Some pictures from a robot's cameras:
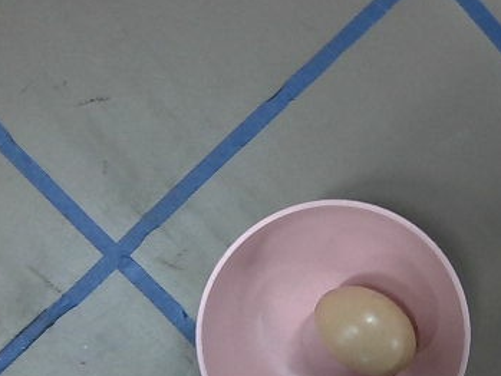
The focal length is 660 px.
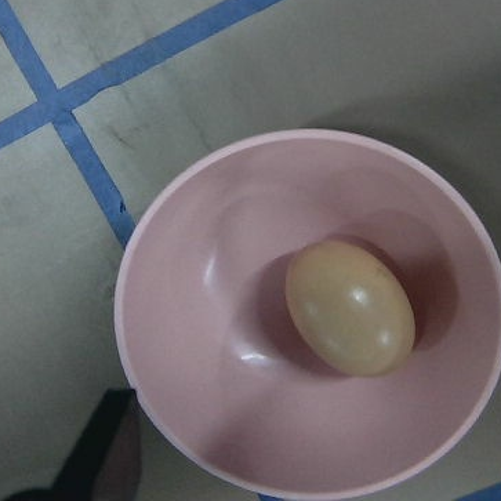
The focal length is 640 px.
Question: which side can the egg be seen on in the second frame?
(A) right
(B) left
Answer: (A)

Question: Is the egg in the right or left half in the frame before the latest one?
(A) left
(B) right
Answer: (B)

